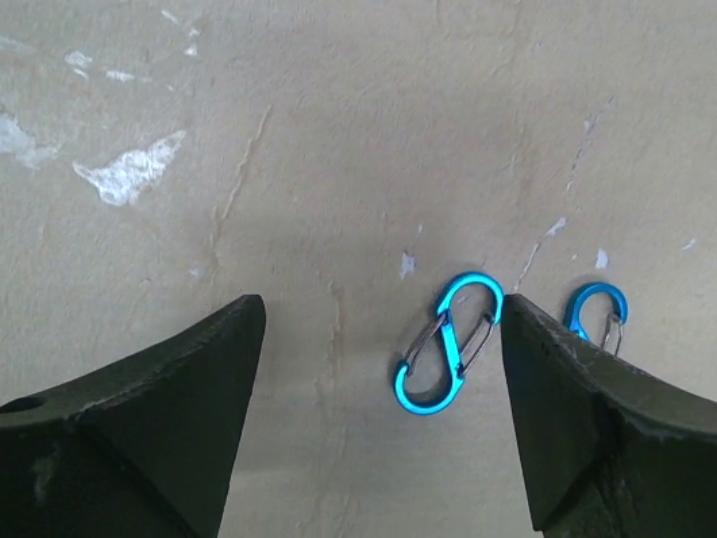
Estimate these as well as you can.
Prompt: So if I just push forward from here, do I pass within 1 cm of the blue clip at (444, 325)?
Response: no

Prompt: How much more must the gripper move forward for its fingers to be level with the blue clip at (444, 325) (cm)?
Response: 0.9

